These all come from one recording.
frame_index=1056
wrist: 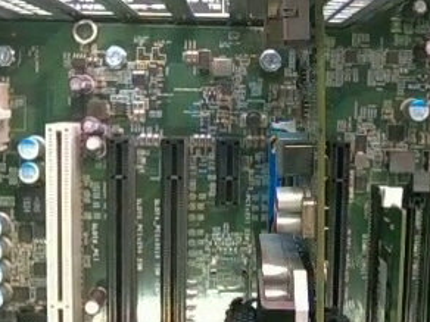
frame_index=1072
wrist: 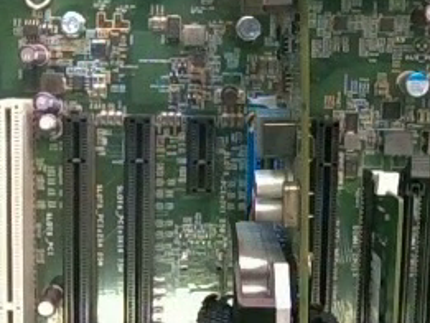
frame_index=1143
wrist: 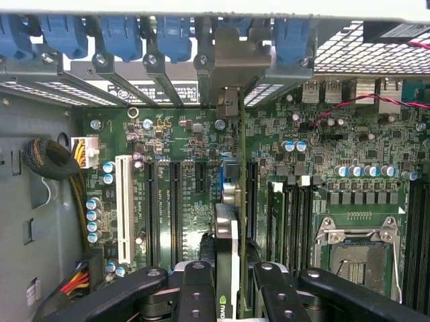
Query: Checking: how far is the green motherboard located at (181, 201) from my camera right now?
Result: 220 millimeters.
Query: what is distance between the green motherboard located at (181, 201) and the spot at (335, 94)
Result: 149 millimeters.
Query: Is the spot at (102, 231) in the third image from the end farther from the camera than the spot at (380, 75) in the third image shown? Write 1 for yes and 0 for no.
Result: 1
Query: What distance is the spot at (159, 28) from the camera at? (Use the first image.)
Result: 220 millimeters.
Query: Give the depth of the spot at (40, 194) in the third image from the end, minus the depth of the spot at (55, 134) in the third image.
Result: 39 millimeters.
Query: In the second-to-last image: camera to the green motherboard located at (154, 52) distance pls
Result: 216 millimeters.
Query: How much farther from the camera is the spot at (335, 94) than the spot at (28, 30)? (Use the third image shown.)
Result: 106 millimeters.
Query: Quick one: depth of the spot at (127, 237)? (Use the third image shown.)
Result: 209 millimeters.
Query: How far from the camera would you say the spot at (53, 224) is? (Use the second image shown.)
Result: 223 millimeters.
